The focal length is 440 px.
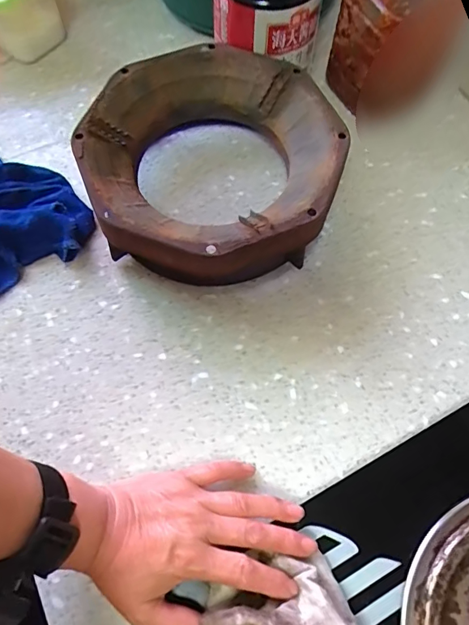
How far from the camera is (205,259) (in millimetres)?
357

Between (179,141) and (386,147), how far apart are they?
0.24m

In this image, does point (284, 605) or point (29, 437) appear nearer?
point (284, 605)

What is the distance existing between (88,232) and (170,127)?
14.7 centimetres

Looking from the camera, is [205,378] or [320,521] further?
[205,378]

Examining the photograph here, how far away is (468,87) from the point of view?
53.5cm

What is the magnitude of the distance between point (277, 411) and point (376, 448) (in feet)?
0.29

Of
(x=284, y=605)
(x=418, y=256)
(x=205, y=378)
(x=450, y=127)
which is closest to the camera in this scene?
(x=284, y=605)

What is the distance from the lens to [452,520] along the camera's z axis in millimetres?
343

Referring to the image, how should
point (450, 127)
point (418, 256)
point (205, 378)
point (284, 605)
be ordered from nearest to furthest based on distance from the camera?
point (284, 605) → point (205, 378) → point (418, 256) → point (450, 127)

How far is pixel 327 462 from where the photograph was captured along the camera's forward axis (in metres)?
0.37

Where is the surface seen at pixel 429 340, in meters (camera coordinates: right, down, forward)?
(0.184, 0.026, 0.416)

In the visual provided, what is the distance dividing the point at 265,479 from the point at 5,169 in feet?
1.25

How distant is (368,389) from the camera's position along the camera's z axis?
397 millimetres

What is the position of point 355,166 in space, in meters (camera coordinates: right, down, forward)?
(0.135, -0.162, 0.492)

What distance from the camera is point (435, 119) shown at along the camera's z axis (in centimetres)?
53.4

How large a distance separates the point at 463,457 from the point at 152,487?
10.45 inches

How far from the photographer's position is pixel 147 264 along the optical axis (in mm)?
425

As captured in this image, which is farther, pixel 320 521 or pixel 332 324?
pixel 332 324

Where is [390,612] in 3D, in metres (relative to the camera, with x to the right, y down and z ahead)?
(0.114, 0.220, 0.323)

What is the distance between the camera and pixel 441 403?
0.39 m

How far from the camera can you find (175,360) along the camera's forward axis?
401 millimetres

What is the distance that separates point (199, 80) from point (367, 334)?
302 mm
